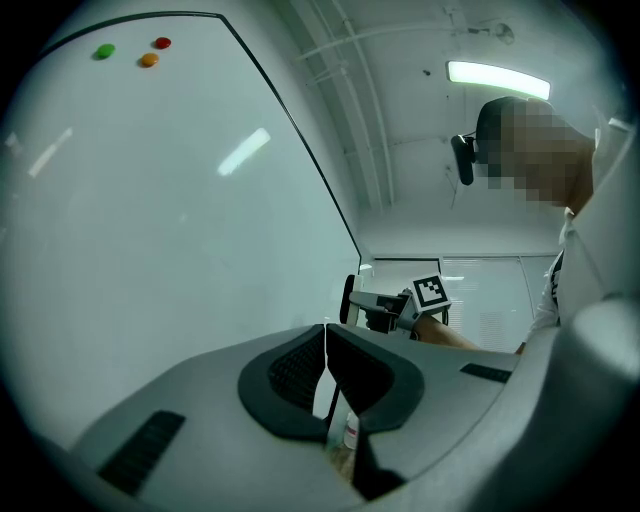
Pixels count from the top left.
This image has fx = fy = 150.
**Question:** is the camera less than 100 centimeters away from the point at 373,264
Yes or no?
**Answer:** no

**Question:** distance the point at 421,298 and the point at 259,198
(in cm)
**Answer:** around 35.6 centimeters

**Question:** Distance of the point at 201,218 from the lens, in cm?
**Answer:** around 18.3 centimeters

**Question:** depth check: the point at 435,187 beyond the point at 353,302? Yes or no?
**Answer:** yes

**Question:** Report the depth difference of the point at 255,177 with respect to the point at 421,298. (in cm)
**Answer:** around 3.9 centimeters

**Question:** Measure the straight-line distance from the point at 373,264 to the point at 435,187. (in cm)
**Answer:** around 174.3 centimeters

